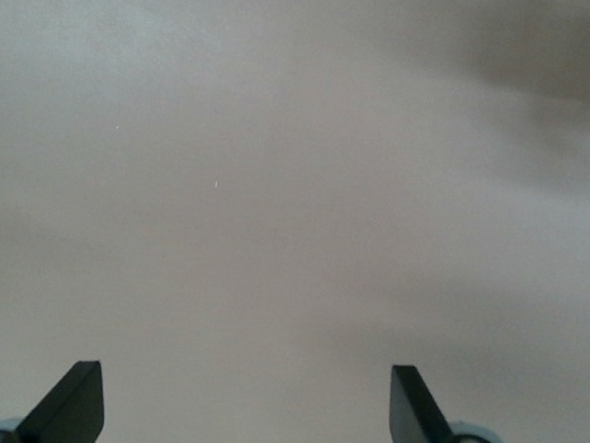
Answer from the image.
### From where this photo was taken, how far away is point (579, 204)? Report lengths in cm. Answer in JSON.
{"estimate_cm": 56.1}

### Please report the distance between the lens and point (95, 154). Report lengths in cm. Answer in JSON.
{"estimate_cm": 56.1}

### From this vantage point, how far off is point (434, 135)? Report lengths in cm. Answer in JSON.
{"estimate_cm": 55.0}

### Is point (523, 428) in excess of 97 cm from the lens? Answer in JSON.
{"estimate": false}

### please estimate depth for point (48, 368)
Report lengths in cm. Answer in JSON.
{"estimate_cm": 61.1}

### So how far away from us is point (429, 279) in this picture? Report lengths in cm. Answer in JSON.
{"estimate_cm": 58.1}

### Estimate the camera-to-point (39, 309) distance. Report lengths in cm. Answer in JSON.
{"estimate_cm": 59.7}

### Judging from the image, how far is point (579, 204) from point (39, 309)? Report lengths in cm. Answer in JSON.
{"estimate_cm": 64.9}

